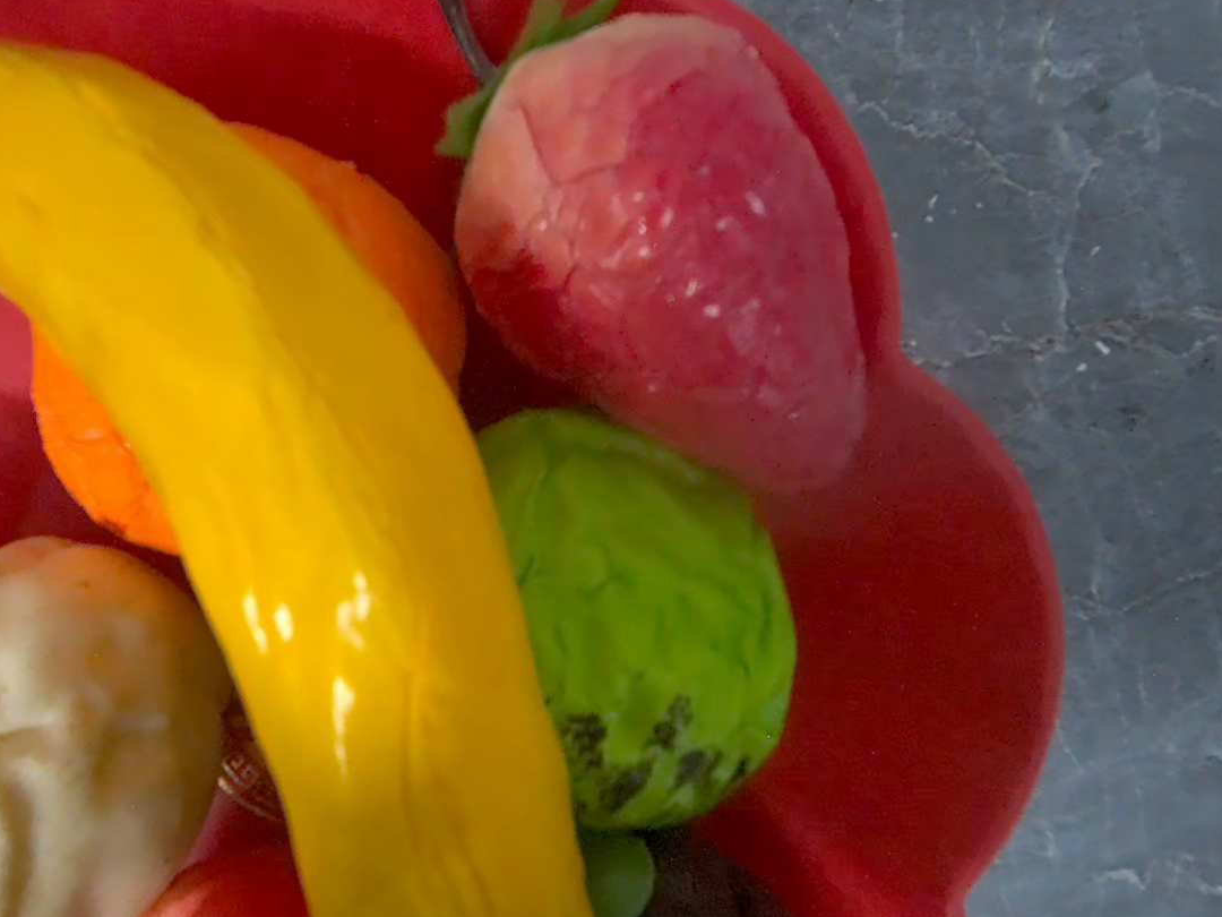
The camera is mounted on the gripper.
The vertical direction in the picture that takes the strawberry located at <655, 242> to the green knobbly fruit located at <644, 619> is down.
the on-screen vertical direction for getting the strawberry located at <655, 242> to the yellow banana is down
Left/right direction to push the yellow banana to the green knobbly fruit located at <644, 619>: right.
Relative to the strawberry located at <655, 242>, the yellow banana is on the left in the image.
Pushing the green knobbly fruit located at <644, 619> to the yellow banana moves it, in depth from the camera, closer
